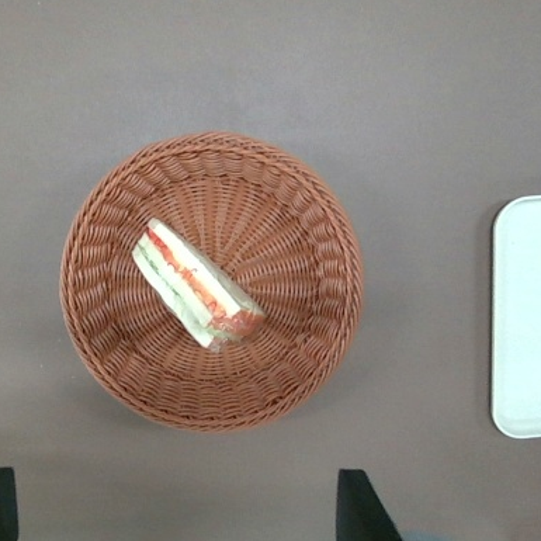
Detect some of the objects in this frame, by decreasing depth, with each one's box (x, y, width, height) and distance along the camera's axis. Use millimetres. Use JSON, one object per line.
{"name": "brown wicker basket", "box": [60, 132, 303, 299], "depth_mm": 553}
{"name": "wrapped sandwich", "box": [132, 218, 132, 132], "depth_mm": 464}

